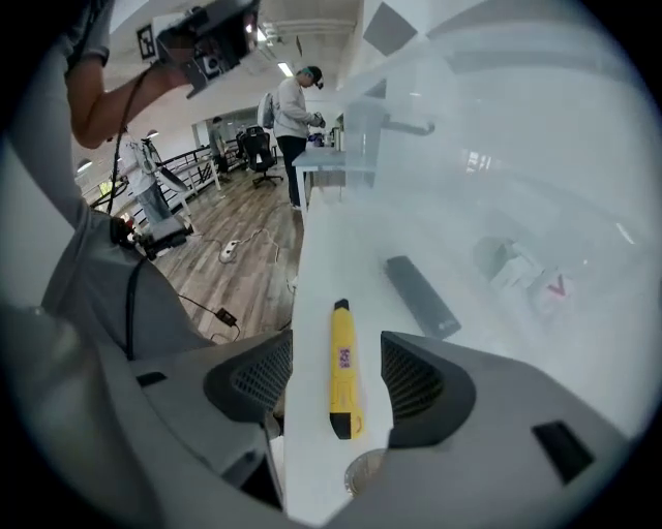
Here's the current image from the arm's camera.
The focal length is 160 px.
3D dist the spot at (201, 176) to the spot at (300, 405) (centimeters): 498.7
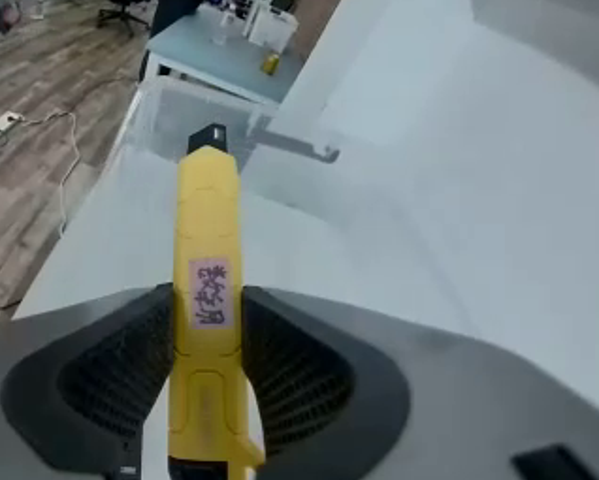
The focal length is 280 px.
3D dist the knife at (206, 302) to the spot at (392, 138) (centimeters): 67.7
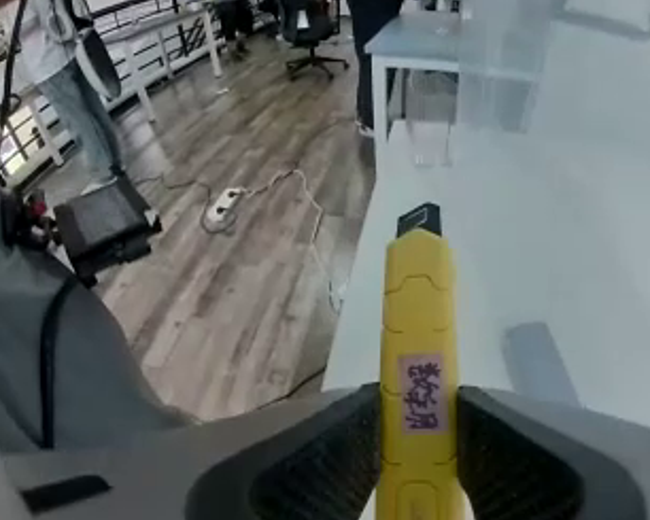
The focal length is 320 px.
3D dist the spot at (200, 166) to the yellow utility knife at (415, 395) (centimeters): 218.3
